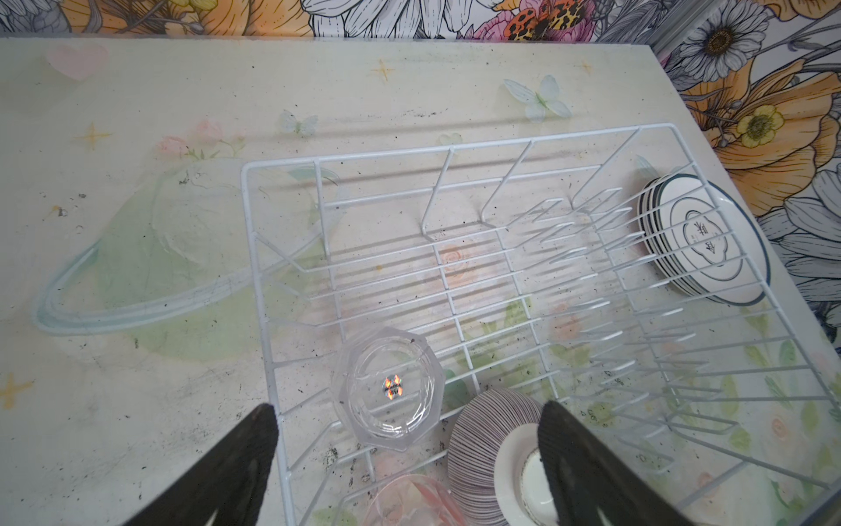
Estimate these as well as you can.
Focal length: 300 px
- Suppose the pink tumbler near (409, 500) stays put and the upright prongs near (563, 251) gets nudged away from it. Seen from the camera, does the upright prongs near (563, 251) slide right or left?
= right
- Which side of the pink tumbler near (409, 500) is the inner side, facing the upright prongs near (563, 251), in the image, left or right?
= right
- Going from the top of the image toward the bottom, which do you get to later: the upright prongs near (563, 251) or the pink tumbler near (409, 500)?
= the pink tumbler
